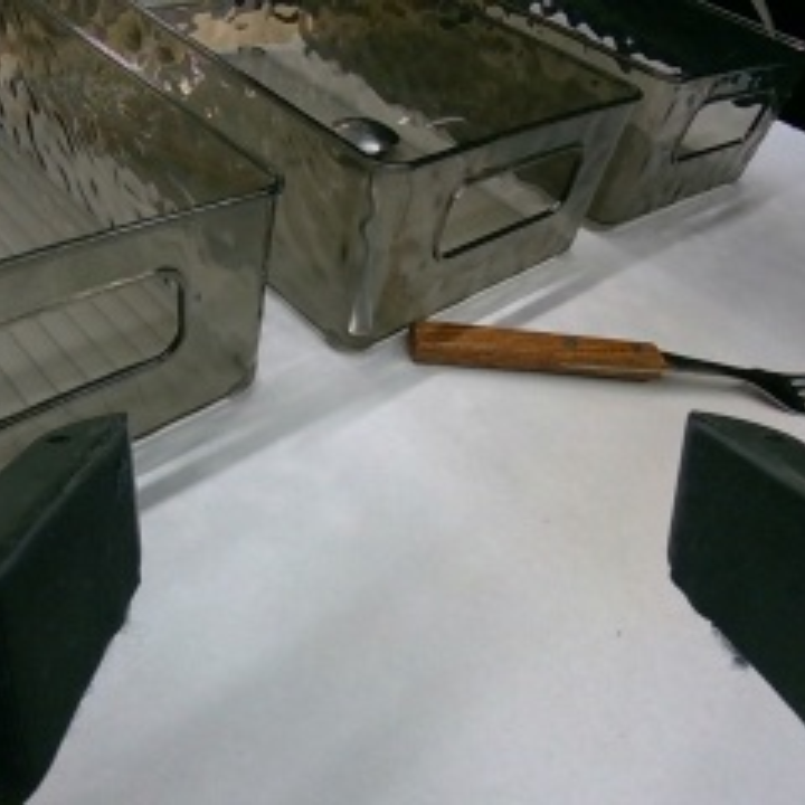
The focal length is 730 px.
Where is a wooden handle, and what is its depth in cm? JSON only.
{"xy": [461, 343], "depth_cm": 26.9}
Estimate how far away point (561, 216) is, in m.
0.31
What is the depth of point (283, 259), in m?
0.27
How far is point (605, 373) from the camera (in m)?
0.28
